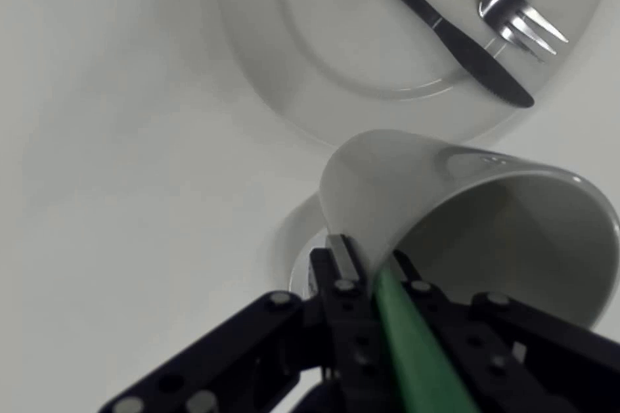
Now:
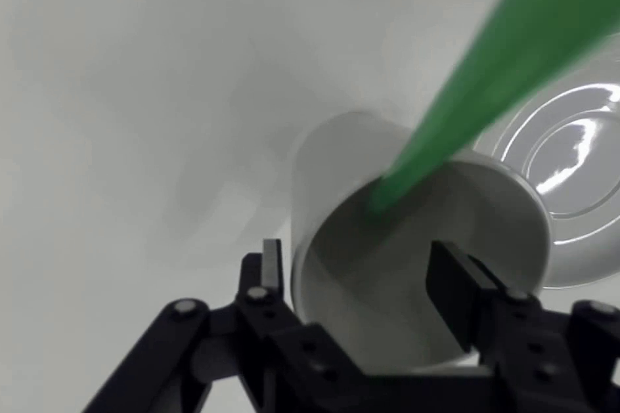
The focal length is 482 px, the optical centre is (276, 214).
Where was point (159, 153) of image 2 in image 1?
[103, 199]
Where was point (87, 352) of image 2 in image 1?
[9, 322]
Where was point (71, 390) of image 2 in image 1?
out of view
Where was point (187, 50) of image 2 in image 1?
[140, 142]
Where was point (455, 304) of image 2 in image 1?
on the gripper
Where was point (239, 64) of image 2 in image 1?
[172, 159]
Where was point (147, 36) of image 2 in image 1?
[116, 127]
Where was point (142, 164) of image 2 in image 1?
[89, 203]
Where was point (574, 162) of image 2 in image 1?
hidden
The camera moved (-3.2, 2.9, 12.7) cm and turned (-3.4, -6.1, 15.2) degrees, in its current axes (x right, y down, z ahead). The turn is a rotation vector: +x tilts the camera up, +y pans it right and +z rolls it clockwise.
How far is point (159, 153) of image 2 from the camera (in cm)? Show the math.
In image 1: (103, 199)
Lens distortion: small
Corrected for the turn = (103, 199) rotated by (3.4, 6.1, -15.2) degrees = (157, 209)
Shift in y = 209 − 153 = 56 px
Pixels from centre = 209 − 214 = -5 px
Depth = (focal length × move down − pixels from centre × move ahead) ÷ shift = (482 × 2.9 − (-5) × 12.7) ÷ 56 = (1397.8 − (-63.5)) ÷ 56 = 1461.3 ÷ 56 = 26.1 cm
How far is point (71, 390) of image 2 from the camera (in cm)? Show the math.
In image 1: out of view, so can't triangulate
Depth by eye ≈ 32.0 cm
